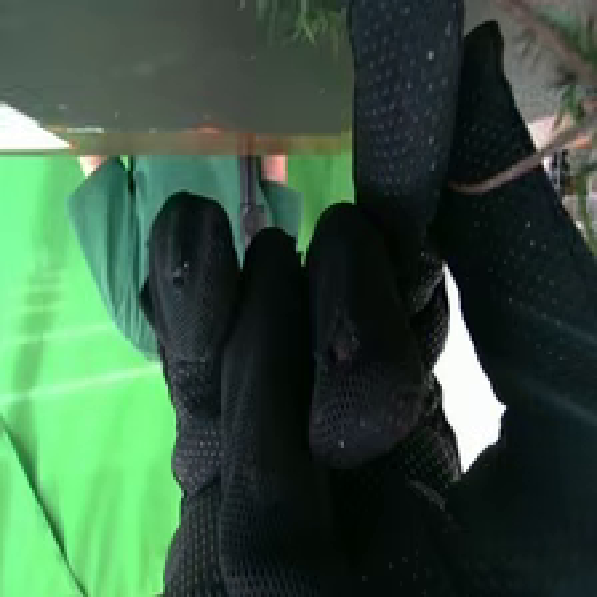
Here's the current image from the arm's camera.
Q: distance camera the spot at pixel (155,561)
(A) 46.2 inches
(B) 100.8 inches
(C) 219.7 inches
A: A
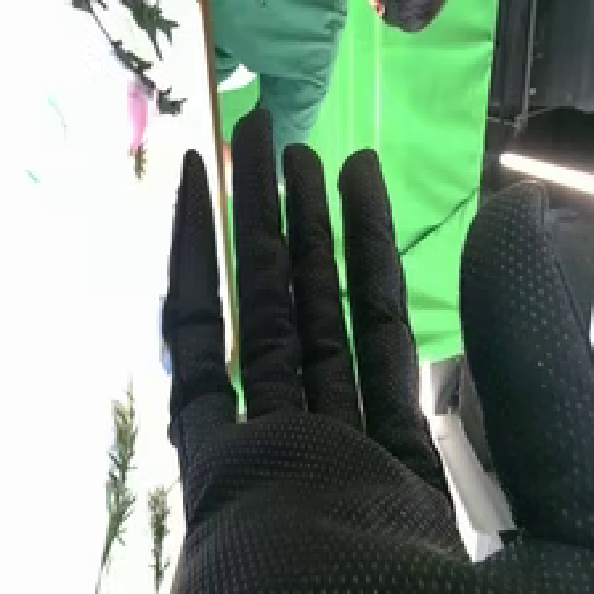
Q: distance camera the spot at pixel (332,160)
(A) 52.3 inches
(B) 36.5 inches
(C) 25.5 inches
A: A
